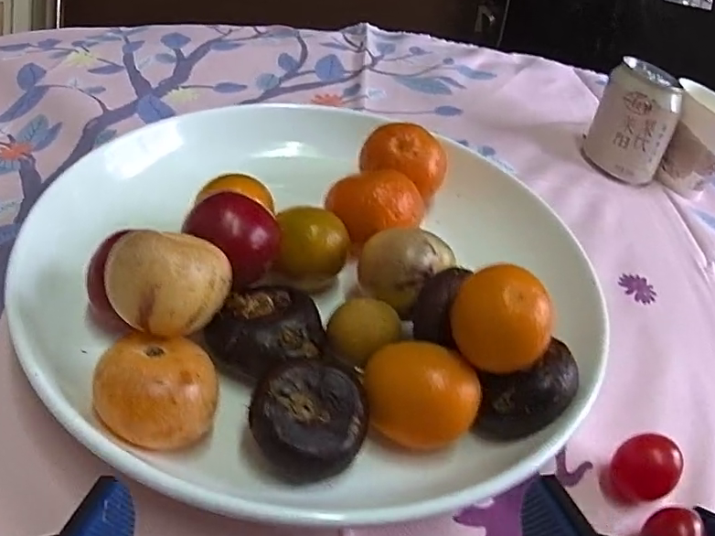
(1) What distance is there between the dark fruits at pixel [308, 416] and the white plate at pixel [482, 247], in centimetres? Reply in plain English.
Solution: Measured in 3D, the distance from the dark fruits at pixel [308, 416] to the white plate at pixel [482, 247] is 15.8cm.
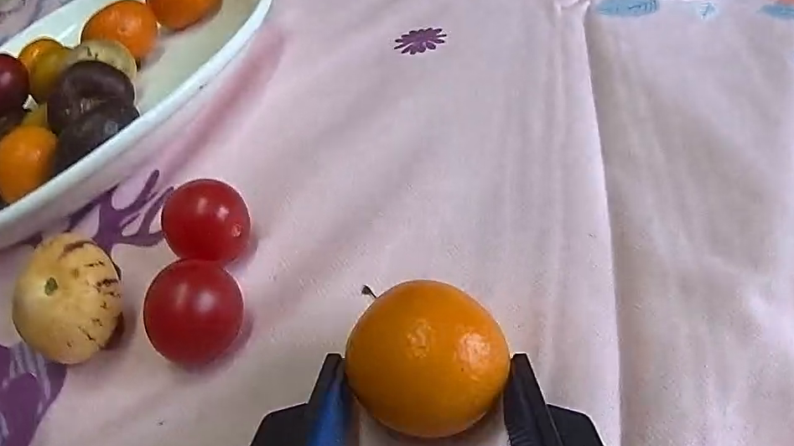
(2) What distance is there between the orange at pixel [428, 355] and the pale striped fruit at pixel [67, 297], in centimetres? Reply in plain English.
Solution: Measured in 3D, the distance from the orange at pixel [428, 355] to the pale striped fruit at pixel [67, 297] is 11.0cm.
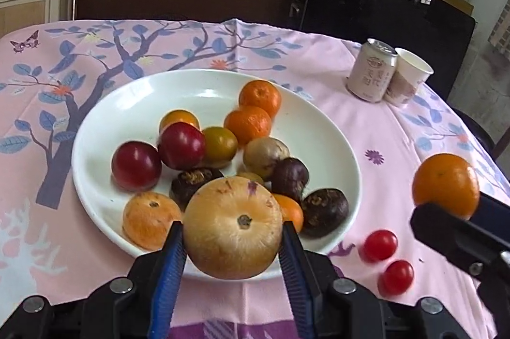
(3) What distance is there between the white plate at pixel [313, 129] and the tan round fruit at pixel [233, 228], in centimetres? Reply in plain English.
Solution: Measured in 3D, the distance from the white plate at pixel [313, 129] to the tan round fruit at pixel [233, 228] is 23.6cm.
